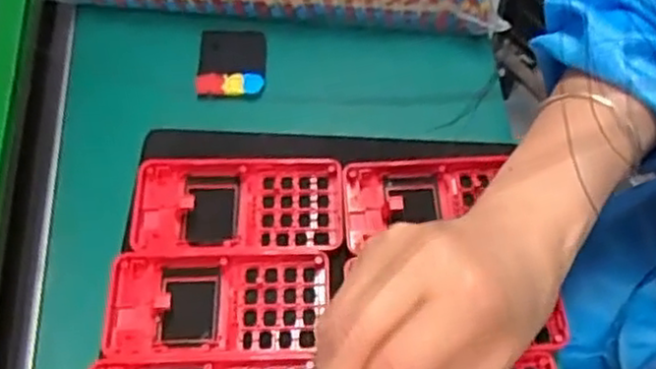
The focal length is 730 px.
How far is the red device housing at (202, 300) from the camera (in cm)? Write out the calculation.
Edges: (106, 306), (327, 306)
Physical size ≈ 12.4 cm
Size in the image = 327 - 106 = 221 px
Distance = focal length * physical size / size in the image = 730 * 12.4 / 221 = 41.0 cm
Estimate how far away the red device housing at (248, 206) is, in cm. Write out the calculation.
Edges: (131, 209), (343, 206)
Physical size ≈ 12.9 cm
Size in the image = sqrt((343 - 131)^2 + (209 - 206)^2) = 212 px
Distance = focal length * physical size / size in the image = 730 * 12.9 / 212 = 44.4 cm
